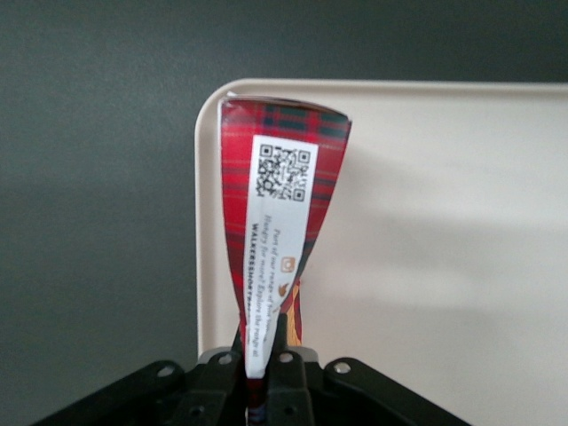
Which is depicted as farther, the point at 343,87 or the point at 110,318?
the point at 110,318

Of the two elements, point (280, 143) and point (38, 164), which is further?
point (38, 164)

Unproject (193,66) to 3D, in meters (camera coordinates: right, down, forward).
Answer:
(-0.060, -0.097, 0.219)

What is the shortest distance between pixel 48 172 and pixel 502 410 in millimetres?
356

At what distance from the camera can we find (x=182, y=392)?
0.342ft

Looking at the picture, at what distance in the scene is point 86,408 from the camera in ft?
0.303

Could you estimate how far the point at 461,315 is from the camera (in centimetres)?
23.3

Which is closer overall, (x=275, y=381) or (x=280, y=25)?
(x=275, y=381)

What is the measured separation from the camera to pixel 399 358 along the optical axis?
0.239m

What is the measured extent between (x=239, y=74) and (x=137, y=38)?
6.9 cm

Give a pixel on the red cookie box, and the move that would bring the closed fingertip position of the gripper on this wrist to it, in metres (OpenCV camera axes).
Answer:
(277, 223), offset (0.009, -0.051, -0.063)

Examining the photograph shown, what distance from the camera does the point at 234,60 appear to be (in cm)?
21.7

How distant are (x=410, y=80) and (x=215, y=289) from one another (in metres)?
0.187

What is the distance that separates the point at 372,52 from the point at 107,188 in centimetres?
19.4

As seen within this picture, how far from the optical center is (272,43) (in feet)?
0.706

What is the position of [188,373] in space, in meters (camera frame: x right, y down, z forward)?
(-0.033, 0.052, 0.115)

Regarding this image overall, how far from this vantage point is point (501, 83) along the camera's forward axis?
0.213 meters

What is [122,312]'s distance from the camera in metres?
0.244

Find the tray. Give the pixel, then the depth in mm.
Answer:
[443, 231], 226 mm
